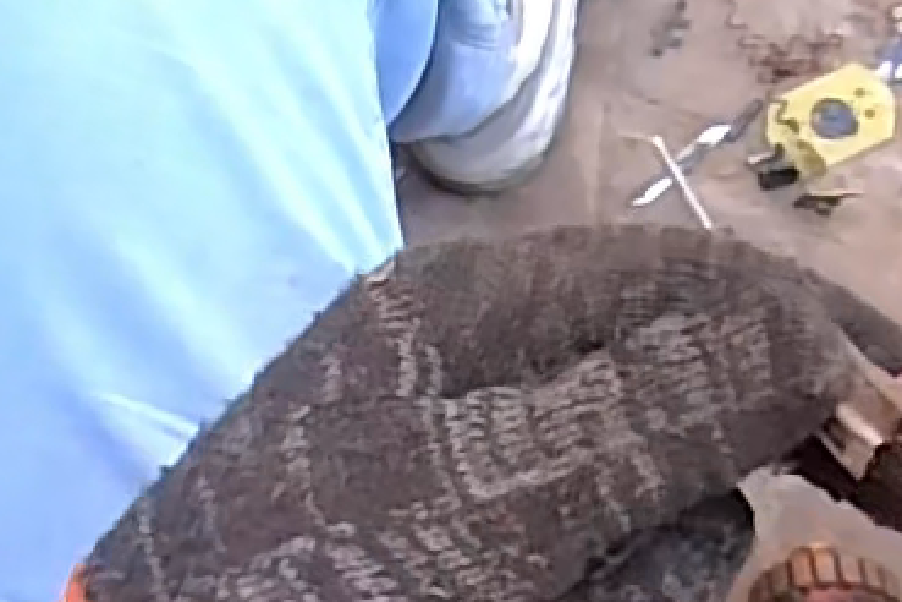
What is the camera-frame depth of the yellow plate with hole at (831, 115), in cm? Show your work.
Edge pixels: (769, 147), (892, 88)
Actual size parallel to the image plane ≈ 7.9 cm
Size in pixels = √((892 − 769)² + (147 − 88)²) = 136 px
Focal length ≈ 1360 px
Distance from the camera = focal length × actual size / size in pixels = 1360 × 7.9 / 136 = 79.0 cm
